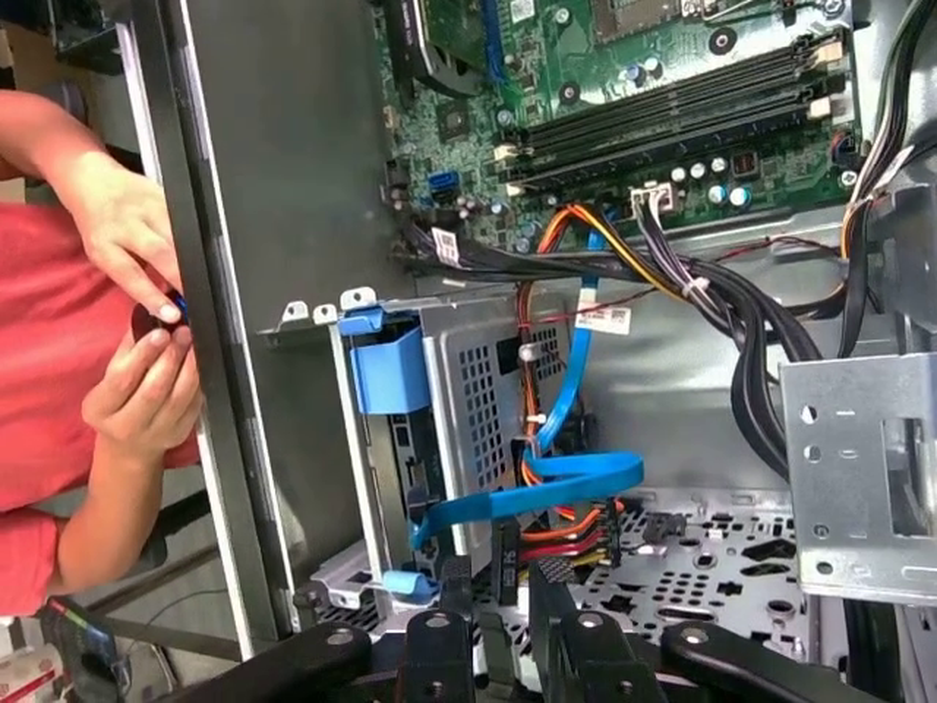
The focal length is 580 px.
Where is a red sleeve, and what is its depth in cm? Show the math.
Location: (27, 530)
Endpoints: (28, 510), (28, 614)
Span in pixels = 614 - 510 = 104 px
Real span ≈ 11.4 cm
Depth = focal length * real span / span in pixels = 580 * 11.4 / 104 = 63.6 cm
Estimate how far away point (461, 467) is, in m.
0.230
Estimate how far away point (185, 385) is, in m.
0.481
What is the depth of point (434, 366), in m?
0.218
